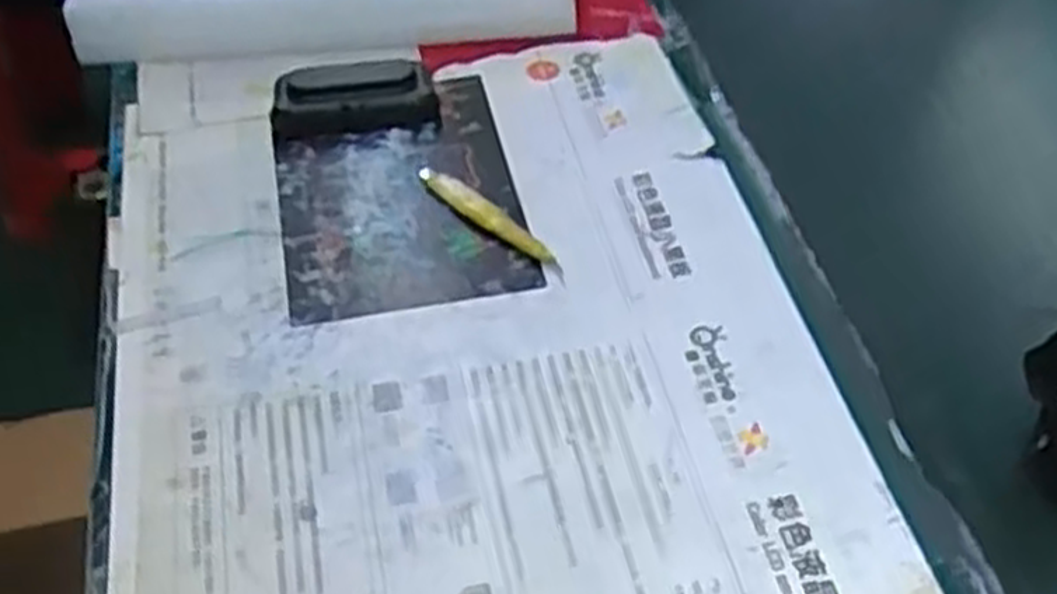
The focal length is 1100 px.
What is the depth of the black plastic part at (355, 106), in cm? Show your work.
Edges: (270, 112), (437, 95)
Actual size: about 11.0 cm
Size in pixels = sqrt((437 - 270)^2 + (112 - 95)^2) = 168 px
Depth = focal length * actual size / size in pixels = 1100 * 11.0 / 168 = 72.0 cm
